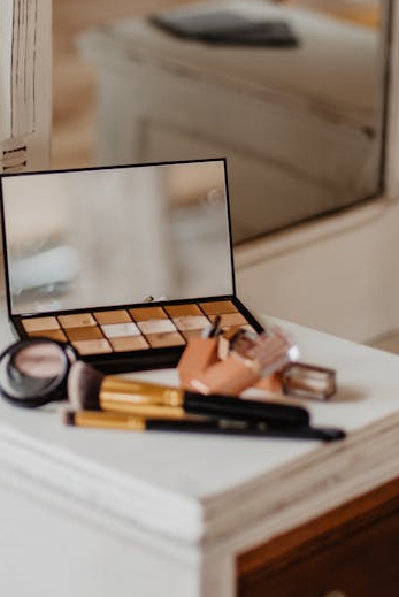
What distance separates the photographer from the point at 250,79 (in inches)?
98.0

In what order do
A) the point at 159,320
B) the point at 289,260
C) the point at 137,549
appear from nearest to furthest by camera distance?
the point at 137,549 → the point at 159,320 → the point at 289,260

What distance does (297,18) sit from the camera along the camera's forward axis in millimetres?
2753

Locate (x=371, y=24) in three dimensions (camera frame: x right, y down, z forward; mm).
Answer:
(391, -618, 3439)

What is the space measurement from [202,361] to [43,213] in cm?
25

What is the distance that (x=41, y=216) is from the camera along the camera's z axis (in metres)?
1.48

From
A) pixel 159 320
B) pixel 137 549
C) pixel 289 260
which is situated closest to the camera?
pixel 137 549

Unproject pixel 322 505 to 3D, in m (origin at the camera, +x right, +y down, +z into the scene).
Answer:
(0.10, 0.17, 1.26)

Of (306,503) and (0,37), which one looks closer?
(306,503)

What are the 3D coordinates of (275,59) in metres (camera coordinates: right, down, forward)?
(0.13, -0.40, 2.57)

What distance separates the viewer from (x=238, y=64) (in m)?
2.56

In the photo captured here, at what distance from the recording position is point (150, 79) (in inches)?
107

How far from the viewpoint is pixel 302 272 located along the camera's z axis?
6.82 ft

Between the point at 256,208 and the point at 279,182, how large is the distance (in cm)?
7

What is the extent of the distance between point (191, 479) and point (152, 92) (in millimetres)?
1600

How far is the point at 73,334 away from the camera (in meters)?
1.44

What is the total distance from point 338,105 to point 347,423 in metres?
1.13

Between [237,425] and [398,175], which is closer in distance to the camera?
[237,425]

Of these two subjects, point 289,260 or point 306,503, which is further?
point 289,260

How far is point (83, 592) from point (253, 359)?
0.24m

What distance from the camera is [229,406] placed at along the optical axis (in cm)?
129

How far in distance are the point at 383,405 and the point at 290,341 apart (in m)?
0.10

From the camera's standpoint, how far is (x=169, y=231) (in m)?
1.52
